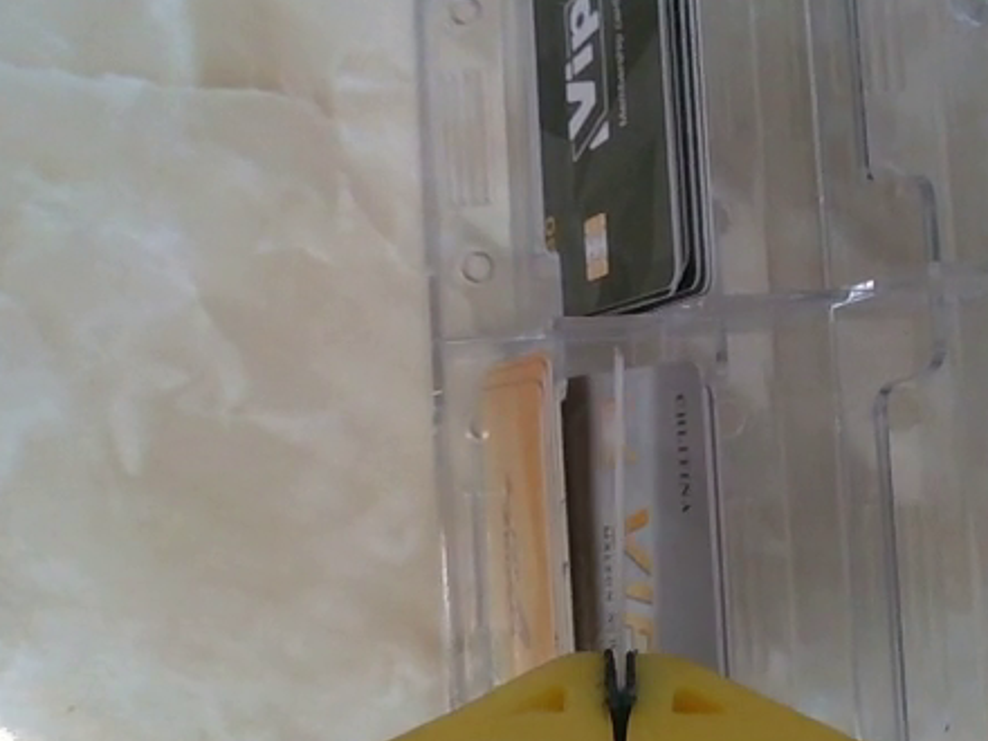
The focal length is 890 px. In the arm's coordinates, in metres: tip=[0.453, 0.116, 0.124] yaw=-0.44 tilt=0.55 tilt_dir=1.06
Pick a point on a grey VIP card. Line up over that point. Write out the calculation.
Grey VIP card: at (645, 531)
Spot straight below the gripper: (605, 615)
Offset right in the picture ≈ 0.007 m
Offset up in the picture ≈ 0.014 m
Picture right, in the arm's axes = (cos(yaw), sin(yaw)) = (cos(-0.44), sin(-0.44)) = (0.905, -0.426)
Picture up, in the arm's axes = (-sin(yaw), cos(yaw)) = (0.426, 0.905)
Move = offset right × picture right + offset up × picture up = 0.007 × (0.905, -0.426) + 0.014 × (0.426, 0.905) = (0.012, 0.010) m
New position = tip + move = (0.453, 0.116) + (0.012, 0.010) = (0.465, 0.126) m
Length of the move = √(0.012² + 0.010²) = 0.016 m
Lined up already (within 0.02 m)? 0.016 < 0.02, so yes
